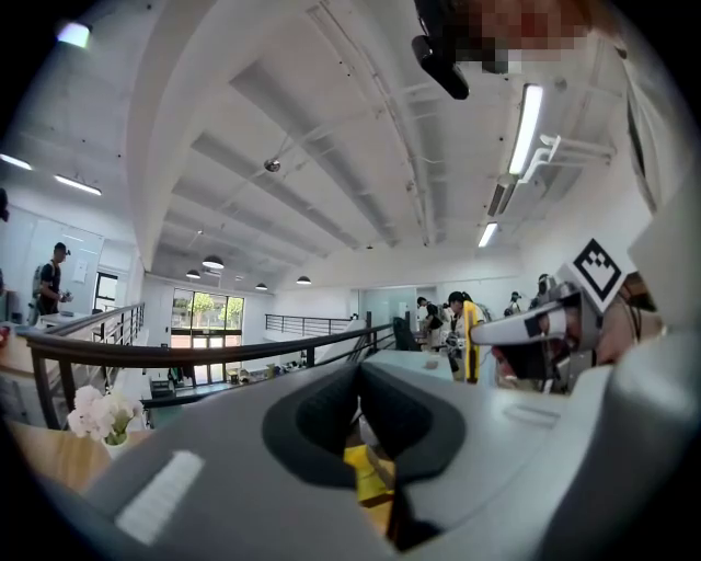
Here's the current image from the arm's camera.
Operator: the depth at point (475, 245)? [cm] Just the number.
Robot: 452.7
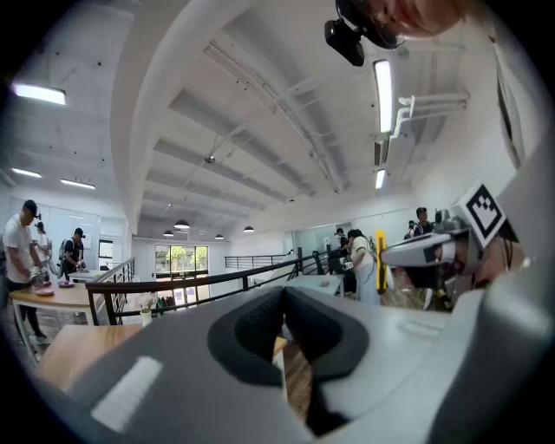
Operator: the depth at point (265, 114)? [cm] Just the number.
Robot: 205.9
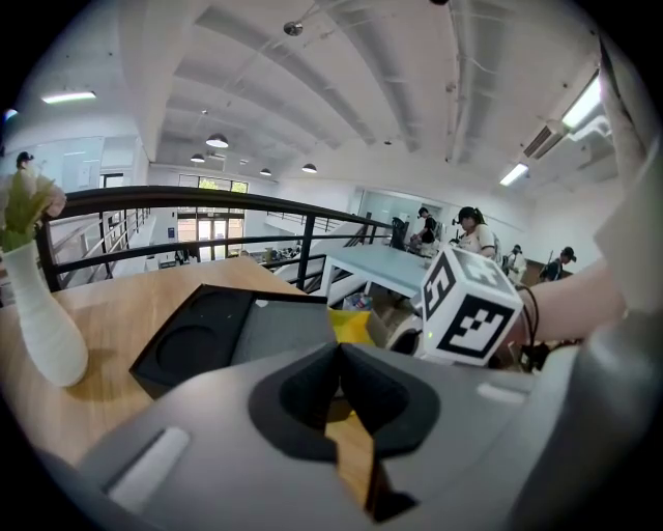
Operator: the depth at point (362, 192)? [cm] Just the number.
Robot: 562.6
